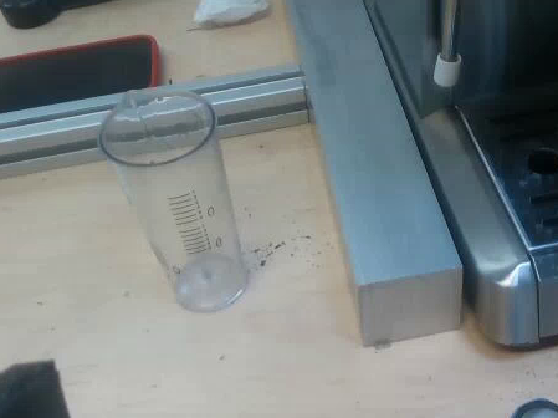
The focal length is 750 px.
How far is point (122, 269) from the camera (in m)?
0.436
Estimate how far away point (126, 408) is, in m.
0.374
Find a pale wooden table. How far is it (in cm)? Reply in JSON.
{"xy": [187, 388], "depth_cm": 37.9}
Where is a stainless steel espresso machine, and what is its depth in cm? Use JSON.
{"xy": [497, 276], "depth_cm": 34.5}
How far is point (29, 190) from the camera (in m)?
0.490
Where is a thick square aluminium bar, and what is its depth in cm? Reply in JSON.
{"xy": [367, 139], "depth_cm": 41.6}
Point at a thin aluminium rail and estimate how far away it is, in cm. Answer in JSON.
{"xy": [44, 132], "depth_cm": 48.2}
